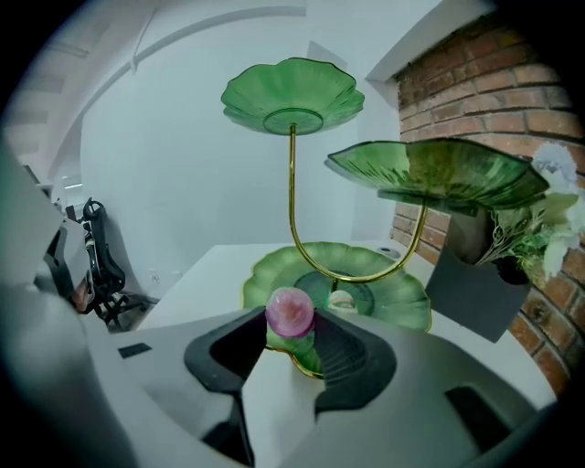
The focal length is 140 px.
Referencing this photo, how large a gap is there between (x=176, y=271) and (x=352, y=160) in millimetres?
1154

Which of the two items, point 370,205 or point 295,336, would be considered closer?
point 295,336

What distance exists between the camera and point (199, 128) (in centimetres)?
50.2

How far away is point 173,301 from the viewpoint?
18.4 centimetres

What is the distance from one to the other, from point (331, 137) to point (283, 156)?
0.780 feet

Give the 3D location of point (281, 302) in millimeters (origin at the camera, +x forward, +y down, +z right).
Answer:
(93, 46, -8)

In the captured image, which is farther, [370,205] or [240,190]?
[240,190]

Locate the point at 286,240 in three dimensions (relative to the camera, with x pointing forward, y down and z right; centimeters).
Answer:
(71.3, 1.6, -3.7)

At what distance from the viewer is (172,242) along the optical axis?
0.709 m

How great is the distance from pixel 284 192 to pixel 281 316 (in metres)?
0.604

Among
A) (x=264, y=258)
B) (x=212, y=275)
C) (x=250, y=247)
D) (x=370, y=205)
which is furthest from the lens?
(x=370, y=205)

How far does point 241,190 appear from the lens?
0.621 m

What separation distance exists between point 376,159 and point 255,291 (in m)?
0.181

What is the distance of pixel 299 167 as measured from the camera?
594mm

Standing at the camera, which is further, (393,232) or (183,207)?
(183,207)

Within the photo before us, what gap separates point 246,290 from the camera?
16.1 centimetres

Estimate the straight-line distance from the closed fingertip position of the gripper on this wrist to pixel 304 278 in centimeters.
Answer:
12.6

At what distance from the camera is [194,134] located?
51.1cm

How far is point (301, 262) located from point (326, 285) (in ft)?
0.224

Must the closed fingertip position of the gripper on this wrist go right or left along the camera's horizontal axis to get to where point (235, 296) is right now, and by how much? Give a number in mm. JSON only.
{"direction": "left", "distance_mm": 90}

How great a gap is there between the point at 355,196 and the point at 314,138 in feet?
1.064

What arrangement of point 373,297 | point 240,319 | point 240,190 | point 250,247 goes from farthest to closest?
point 240,190
point 250,247
point 373,297
point 240,319

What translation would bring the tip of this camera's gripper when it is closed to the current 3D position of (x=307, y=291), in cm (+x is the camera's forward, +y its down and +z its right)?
(9.6, 2.8, 2.8)

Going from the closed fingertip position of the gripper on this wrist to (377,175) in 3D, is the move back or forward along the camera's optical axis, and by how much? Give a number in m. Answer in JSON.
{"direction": "back", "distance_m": 0.029}

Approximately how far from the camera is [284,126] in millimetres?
146

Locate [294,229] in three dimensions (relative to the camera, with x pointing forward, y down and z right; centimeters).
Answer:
(19.5, -1.1, 0.2)

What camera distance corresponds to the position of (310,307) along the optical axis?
0.096 m
